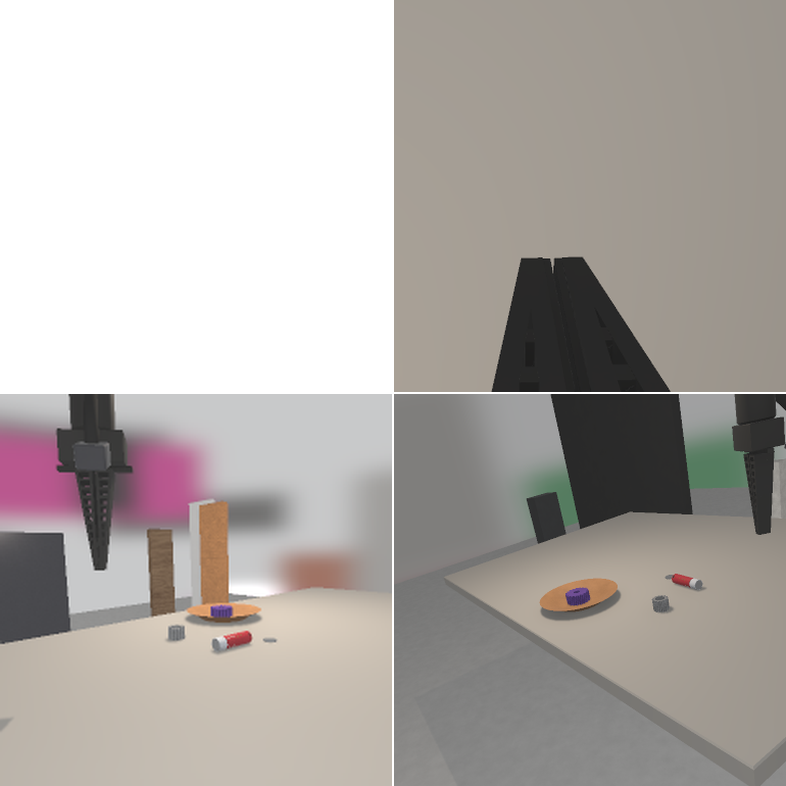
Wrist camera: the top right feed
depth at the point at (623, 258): 276 mm.
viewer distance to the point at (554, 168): 255 mm.
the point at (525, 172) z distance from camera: 254 mm.
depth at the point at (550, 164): 254 mm.
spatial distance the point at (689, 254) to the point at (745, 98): 72 mm.
